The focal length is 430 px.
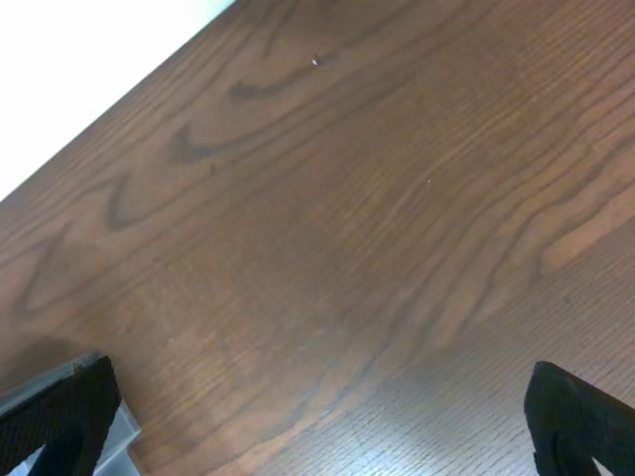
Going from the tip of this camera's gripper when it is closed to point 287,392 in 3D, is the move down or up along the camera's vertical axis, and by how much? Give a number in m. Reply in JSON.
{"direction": "down", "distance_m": 0.098}

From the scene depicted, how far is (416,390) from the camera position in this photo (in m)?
0.35

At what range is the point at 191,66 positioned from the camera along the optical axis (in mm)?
398

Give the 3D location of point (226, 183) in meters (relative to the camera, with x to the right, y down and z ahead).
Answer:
(-0.082, -0.049, 0.387)

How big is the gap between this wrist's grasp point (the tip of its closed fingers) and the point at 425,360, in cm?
27.6

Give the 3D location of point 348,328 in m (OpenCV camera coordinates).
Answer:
(0.026, 0.076, 0.361)

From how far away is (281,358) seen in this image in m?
0.37

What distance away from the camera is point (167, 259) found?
0.40 m

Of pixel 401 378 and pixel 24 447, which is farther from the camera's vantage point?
pixel 401 378

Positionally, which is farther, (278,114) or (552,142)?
(278,114)

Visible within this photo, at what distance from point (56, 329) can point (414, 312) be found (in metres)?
0.34

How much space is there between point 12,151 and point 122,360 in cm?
23.4

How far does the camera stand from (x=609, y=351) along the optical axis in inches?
12.74

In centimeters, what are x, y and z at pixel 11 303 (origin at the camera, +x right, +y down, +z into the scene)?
(-30.7, 6.6, 42.5)

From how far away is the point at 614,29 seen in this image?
331 millimetres

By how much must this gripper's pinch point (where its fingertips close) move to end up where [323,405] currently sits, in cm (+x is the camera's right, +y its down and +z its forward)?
(0.6, 10.7, 26.8)

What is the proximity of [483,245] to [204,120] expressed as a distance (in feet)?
0.88

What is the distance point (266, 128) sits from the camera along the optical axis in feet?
1.25

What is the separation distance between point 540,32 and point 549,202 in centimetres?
13.8

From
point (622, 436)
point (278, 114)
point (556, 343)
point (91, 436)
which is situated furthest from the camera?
point (278, 114)

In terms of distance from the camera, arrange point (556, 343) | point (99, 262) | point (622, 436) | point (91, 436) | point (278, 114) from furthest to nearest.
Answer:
point (99, 262), point (278, 114), point (556, 343), point (91, 436), point (622, 436)

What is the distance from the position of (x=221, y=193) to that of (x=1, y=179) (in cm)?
23.8

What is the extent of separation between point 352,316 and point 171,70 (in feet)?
0.93

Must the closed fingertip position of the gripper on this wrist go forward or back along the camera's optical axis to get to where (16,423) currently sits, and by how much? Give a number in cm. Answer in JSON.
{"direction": "back", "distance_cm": 2.6}

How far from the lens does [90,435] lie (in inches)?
3.45

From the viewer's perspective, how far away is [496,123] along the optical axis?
13.59 inches

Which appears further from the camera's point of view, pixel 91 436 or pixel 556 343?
pixel 556 343
